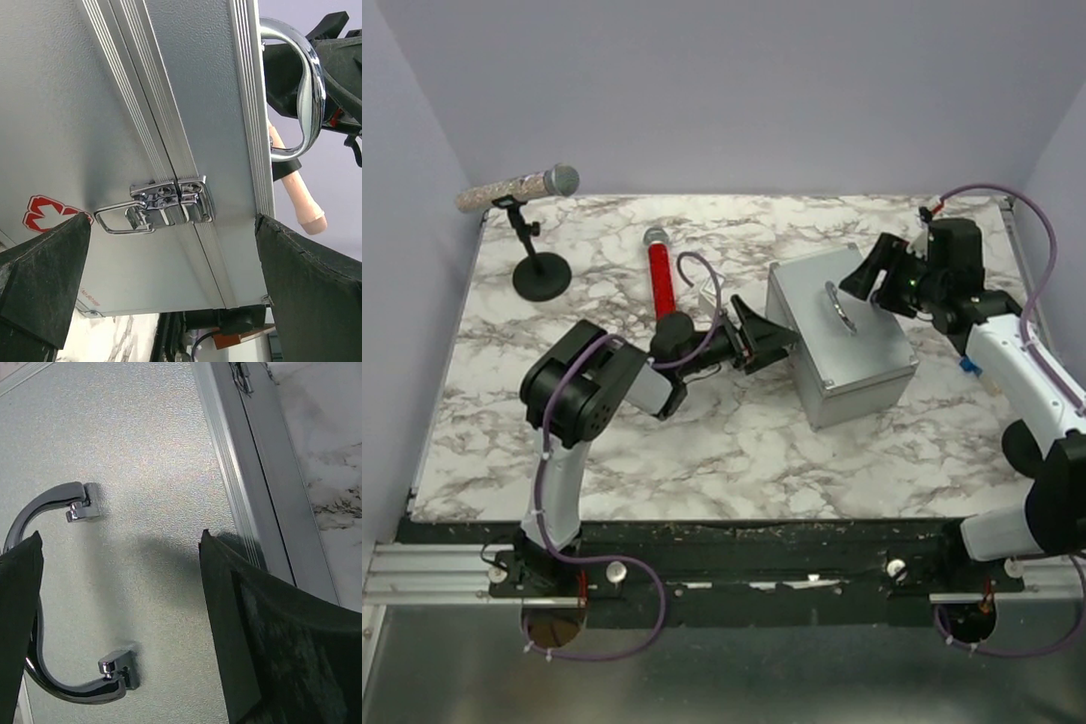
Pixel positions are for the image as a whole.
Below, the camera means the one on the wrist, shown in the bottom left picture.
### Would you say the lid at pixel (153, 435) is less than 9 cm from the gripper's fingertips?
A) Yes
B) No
A) Yes

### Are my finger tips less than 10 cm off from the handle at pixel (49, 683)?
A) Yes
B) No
A) Yes

